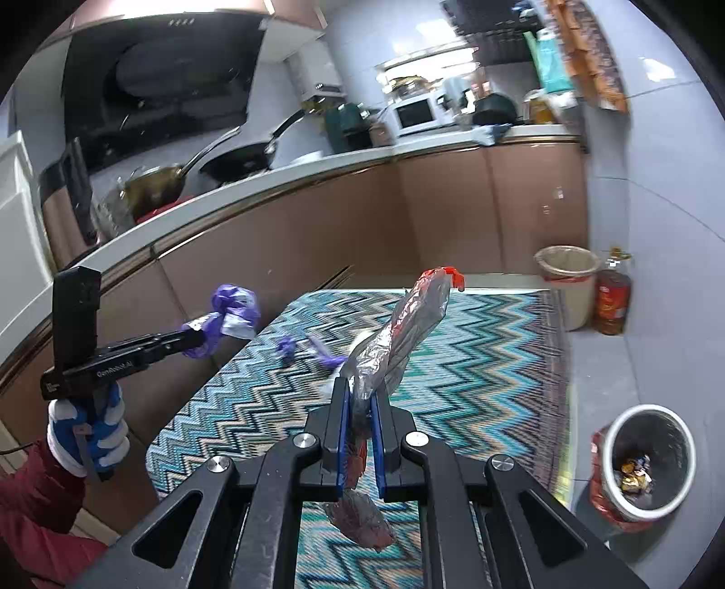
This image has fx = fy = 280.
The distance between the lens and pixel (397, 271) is 127.7 centimetres.
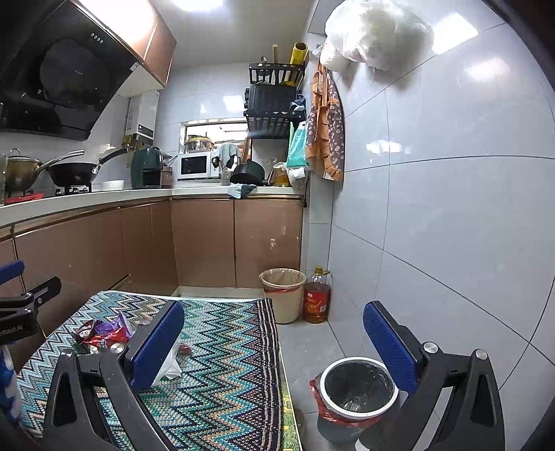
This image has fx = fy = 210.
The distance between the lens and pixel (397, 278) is 59.6 centimetres.
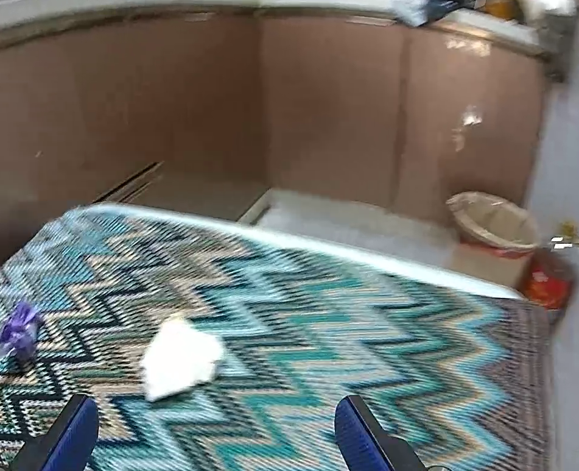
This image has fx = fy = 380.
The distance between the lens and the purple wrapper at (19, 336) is 23.5 centimetres.
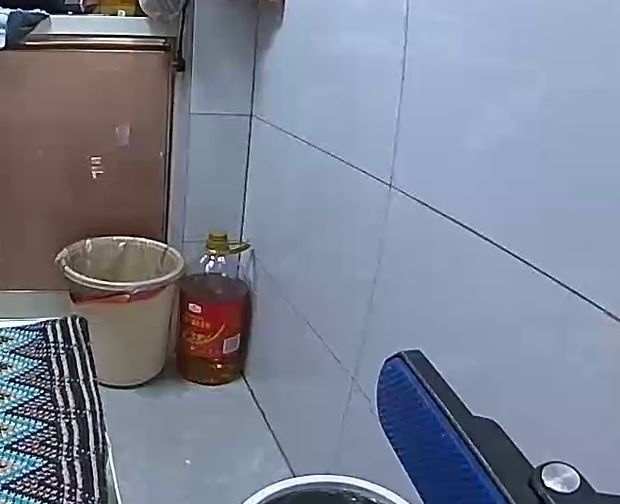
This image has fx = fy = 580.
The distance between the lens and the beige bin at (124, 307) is 115.2 centimetres.
